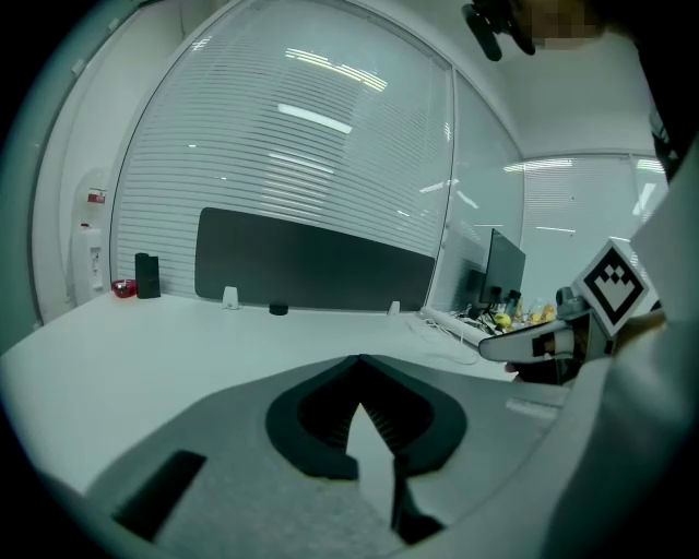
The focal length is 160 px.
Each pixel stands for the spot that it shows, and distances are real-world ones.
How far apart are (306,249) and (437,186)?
0.604 meters

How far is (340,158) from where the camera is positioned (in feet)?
1.442

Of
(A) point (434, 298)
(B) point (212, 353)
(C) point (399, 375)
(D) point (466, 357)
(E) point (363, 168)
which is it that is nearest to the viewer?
(C) point (399, 375)

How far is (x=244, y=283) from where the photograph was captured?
0.390 meters

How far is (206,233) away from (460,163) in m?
1.058

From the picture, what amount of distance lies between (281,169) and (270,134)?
11.5cm

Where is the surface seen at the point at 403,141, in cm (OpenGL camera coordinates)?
(19.3, 51.2, -50.3)

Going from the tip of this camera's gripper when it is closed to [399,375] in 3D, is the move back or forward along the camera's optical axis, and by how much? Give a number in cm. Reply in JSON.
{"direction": "back", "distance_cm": 3.3}

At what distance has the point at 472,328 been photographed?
0.495 m

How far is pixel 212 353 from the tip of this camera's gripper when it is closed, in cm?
27.8

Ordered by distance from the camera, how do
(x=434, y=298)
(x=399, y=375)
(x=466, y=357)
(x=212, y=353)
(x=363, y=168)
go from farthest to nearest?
(x=434, y=298), (x=363, y=168), (x=466, y=357), (x=212, y=353), (x=399, y=375)

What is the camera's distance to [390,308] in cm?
59.2

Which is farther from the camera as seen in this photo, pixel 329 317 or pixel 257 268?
pixel 329 317

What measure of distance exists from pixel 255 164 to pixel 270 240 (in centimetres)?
22.0

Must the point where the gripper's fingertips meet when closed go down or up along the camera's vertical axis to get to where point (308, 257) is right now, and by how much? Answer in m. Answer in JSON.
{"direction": "up", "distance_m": 0.108}

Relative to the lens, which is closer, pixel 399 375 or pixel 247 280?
pixel 399 375

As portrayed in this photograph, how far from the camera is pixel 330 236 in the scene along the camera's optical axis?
45.1 cm

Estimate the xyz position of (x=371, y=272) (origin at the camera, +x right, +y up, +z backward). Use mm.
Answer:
(64, 14, -528)

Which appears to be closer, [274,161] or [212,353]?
[212,353]

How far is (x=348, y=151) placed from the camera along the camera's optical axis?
17.42 inches

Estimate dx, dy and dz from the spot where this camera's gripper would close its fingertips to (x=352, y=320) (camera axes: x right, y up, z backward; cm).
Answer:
(-0.8, -8.0, -38.1)

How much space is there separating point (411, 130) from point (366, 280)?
621 millimetres

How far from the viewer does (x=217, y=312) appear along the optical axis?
33.7 centimetres

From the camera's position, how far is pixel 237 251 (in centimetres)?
36.6

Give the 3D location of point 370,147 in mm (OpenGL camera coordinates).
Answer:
(62, 430, -465)

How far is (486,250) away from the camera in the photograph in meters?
0.870

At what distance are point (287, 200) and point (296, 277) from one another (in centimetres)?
21.7
